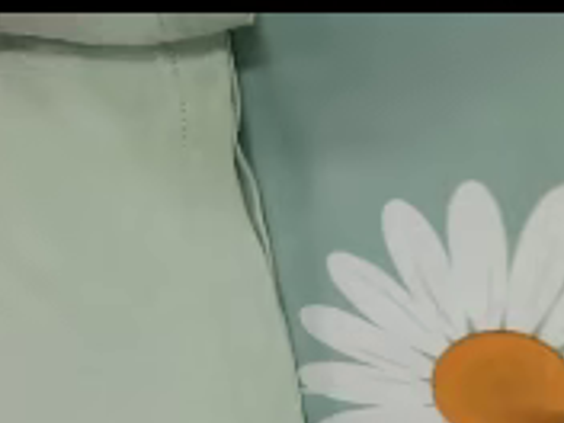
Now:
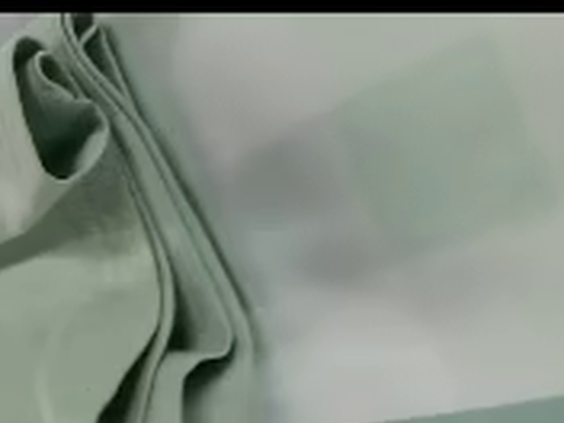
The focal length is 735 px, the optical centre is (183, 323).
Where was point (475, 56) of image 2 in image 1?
out of view
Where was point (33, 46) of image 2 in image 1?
out of view
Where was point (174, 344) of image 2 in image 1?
out of view
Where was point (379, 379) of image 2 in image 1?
out of view
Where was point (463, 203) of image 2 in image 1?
out of view
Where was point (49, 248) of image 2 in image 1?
out of view
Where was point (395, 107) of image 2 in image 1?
out of view
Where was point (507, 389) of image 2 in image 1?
out of view
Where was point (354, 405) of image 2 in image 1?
out of view
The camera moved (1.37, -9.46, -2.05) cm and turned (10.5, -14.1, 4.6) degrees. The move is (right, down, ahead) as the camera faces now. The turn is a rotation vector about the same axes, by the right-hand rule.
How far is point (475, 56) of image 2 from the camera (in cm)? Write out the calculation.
Same point in image 1: out of view, so can't triangulate
Depth ≈ 15.7 cm
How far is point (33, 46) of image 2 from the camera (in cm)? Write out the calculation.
Same point in image 1: out of view, so can't triangulate
Depth ≈ 21.1 cm
